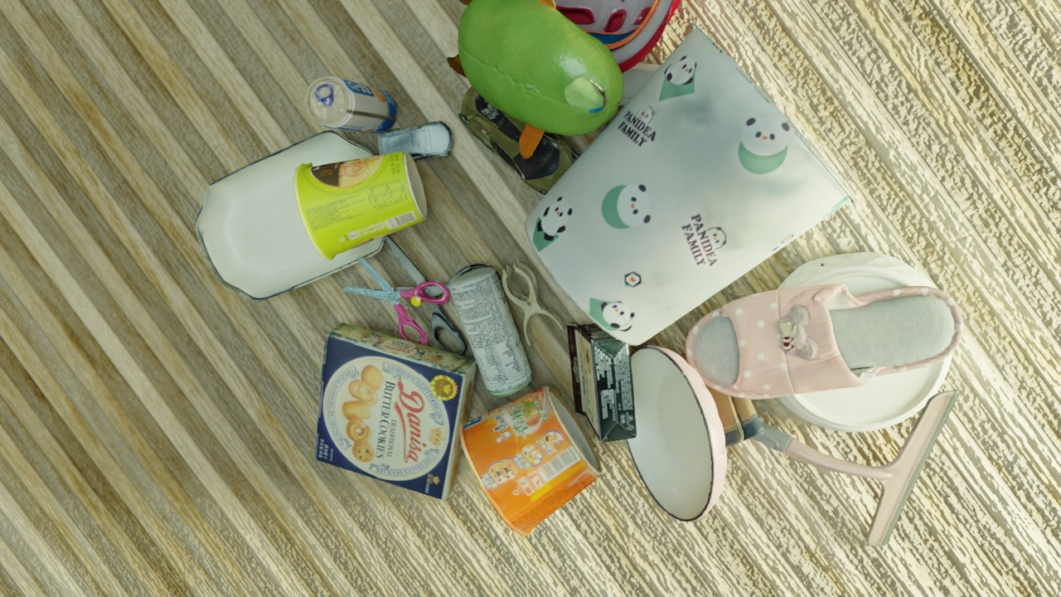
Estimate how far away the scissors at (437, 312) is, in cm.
91.8
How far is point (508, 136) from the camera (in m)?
0.85
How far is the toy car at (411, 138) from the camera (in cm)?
89.9
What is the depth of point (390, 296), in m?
0.91
